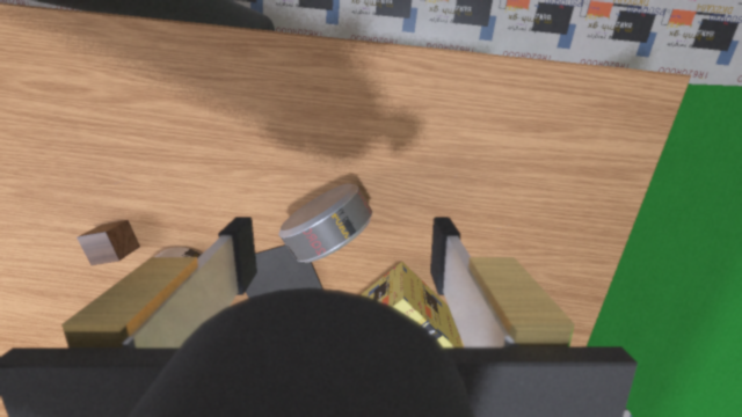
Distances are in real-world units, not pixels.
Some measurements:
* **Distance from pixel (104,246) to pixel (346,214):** 26.7 centimetres
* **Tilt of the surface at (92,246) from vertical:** 90 degrees
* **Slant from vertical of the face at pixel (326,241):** 81 degrees
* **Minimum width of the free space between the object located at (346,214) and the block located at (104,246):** 18.5 centimetres
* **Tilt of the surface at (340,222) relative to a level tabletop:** 34 degrees
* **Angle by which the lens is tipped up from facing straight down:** 21 degrees
